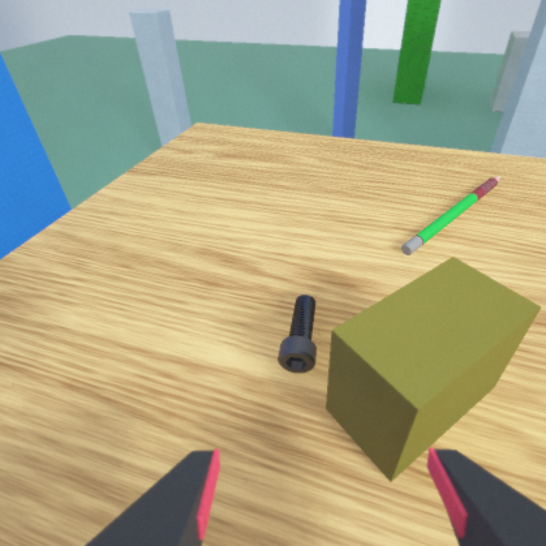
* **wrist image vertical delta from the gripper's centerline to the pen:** 0.044 meters up.
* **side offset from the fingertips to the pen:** 0.109 meters right.
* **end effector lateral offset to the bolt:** 0.005 meters left.
